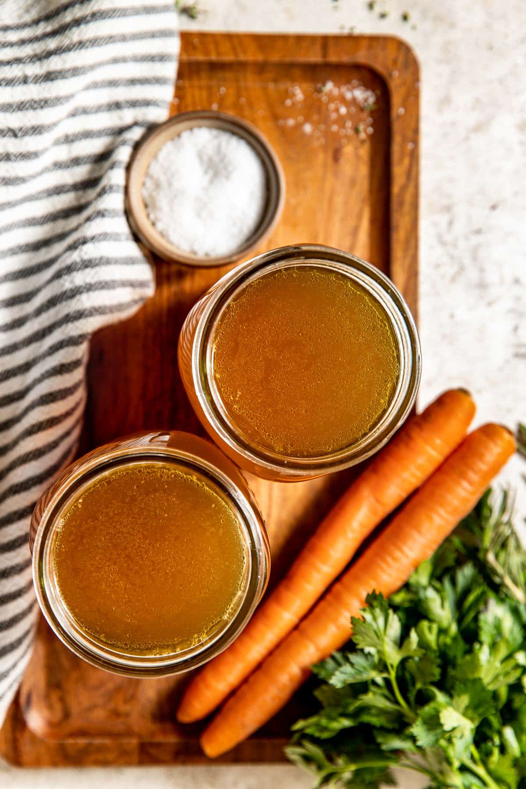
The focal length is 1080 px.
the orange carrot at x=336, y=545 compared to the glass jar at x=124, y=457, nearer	The glass jar
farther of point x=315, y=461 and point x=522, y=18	Point x=522, y=18
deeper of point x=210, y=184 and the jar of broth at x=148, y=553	Point x=210, y=184
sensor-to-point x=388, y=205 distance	47.7 cm
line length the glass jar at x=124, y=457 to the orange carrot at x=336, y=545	12.6 cm
